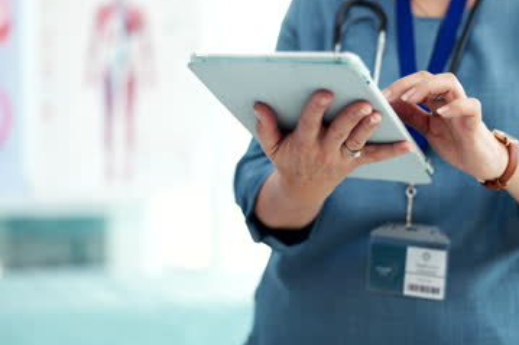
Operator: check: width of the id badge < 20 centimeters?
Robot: yes
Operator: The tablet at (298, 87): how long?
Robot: 26 centimeters
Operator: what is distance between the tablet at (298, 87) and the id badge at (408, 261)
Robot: 31 centimeters
